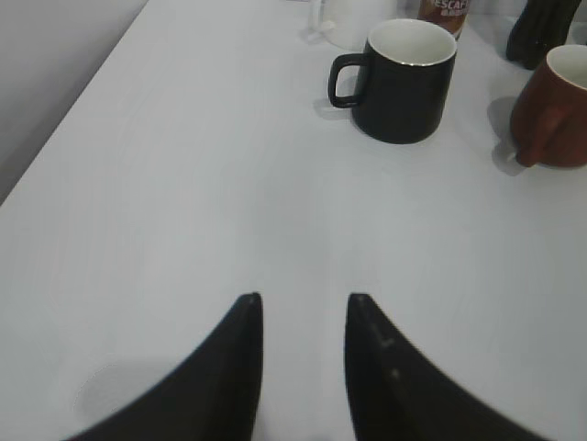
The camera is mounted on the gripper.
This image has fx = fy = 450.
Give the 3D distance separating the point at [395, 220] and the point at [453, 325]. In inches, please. 3.9in.
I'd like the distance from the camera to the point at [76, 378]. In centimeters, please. 28.6cm.
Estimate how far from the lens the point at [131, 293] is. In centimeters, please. 32.7cm.
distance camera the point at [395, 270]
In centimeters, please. 34.6cm.
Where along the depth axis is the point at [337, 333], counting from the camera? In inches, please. 12.2in.
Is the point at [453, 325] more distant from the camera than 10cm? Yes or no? Yes.
